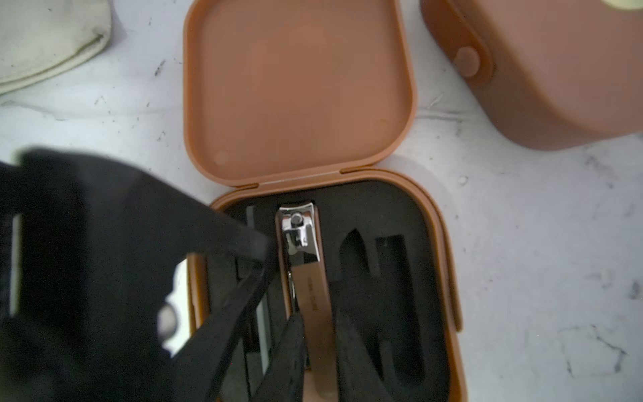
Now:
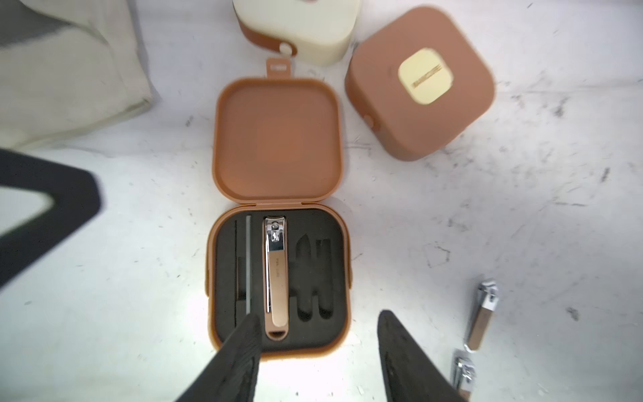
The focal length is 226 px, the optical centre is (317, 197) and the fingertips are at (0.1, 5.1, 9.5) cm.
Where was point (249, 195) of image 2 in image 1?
[247, 171]
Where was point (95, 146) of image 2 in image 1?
[43, 104]
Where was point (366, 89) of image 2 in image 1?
out of view
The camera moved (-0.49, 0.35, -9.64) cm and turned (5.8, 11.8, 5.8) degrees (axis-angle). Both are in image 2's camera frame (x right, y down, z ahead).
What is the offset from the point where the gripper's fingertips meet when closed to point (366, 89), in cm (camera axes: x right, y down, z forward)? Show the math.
Match in image 1: out of view, so can't triangulate
Depth by eye ≈ 18.4 cm
Right of the camera ≈ 4.0 cm
Down from the camera ≈ -8.2 cm
Offset = (right, down, depth) - fingertips = (4.0, -8.2, 18.4) - (0.1, 5.1, 9.5) = (3.9, -13.3, 8.9) cm
Between the fingers? no
